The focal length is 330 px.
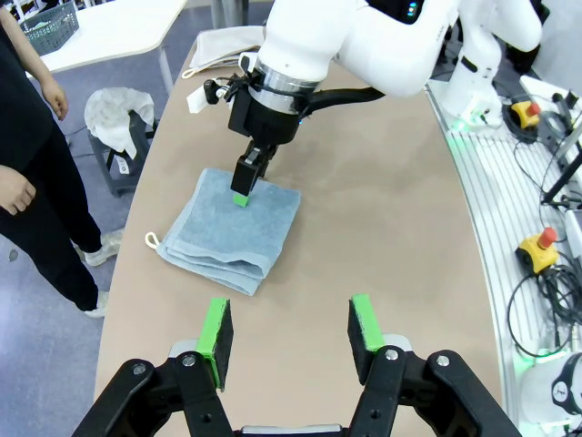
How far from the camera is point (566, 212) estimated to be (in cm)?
63.9

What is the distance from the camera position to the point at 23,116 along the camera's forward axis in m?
0.58

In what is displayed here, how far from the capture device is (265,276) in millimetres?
474

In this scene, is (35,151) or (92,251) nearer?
(35,151)

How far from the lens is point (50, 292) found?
1.33 metres

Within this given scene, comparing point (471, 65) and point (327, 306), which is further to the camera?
point (471, 65)

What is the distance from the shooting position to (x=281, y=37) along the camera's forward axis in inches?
12.58

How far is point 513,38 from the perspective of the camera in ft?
1.79

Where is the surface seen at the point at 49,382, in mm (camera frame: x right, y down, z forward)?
(-1119, 735, 1113)

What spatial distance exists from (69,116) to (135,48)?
165.5cm

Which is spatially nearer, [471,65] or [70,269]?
[471,65]

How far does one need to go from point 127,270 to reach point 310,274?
28.6cm

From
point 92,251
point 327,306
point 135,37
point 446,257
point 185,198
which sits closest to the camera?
point 327,306

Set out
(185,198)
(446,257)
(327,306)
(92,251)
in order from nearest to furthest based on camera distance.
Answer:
(327,306) → (446,257) → (185,198) → (92,251)

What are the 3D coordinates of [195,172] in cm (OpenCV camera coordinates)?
(-17.0, -9.4, 57.2)

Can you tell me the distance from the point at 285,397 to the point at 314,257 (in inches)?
8.18

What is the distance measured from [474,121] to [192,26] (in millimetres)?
2729

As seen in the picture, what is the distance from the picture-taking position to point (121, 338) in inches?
16.57

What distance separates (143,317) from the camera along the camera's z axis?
439mm

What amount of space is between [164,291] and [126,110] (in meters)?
1.18

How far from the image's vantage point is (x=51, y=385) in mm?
1109

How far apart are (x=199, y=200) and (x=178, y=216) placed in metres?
0.04

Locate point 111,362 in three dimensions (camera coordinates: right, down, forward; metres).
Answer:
(-0.259, 0.200, 0.401)
